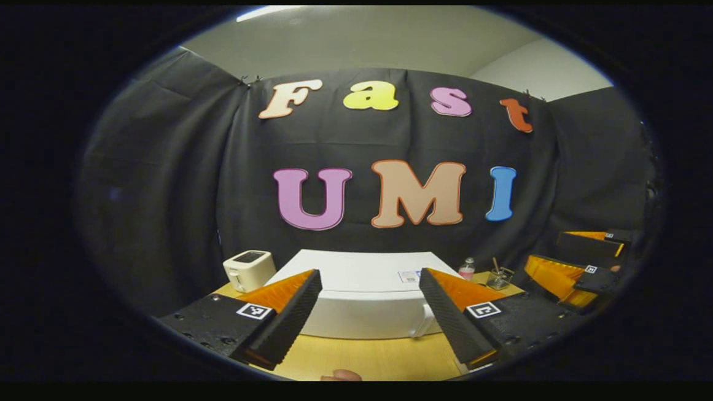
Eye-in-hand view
Input: Estimate how far the point at column 493, row 148 lies from the point at column 282, row 83 in the physical scene. Give it in mm. Return JSON.
Output: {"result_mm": 843}
Input: Work out how far the point at column 295, row 226 is from the camera's viewpoint. Give it in mm. Return JSON.
Output: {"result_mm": 653}
Input: Who's closer to the camera, the point at column 247, row 245 or the point at column 282, row 83? Return JSON.
Output: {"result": "point at column 282, row 83"}
